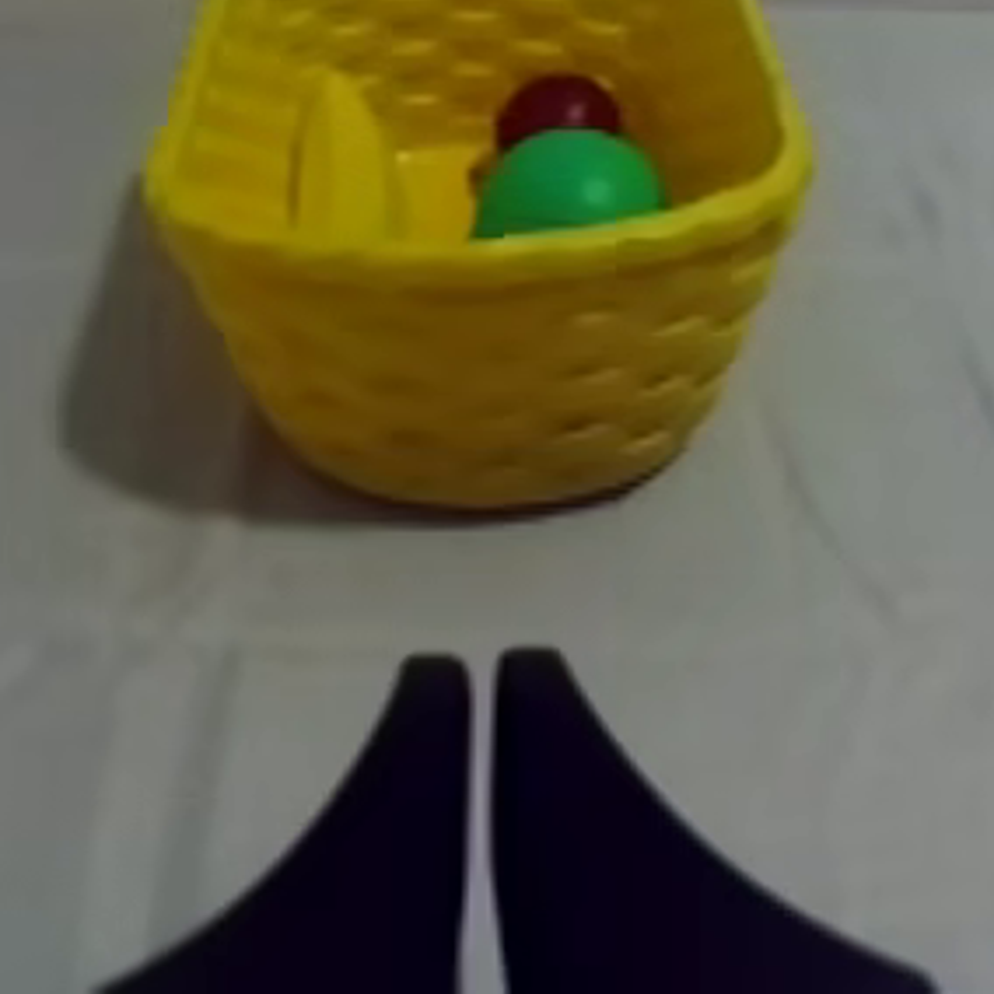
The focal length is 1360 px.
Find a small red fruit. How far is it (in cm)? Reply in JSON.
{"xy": [565, 92], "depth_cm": 50.9}
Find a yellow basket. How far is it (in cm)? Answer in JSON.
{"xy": [484, 376], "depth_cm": 35.5}
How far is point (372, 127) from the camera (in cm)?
53.8
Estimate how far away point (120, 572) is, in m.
0.395
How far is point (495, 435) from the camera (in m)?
0.373
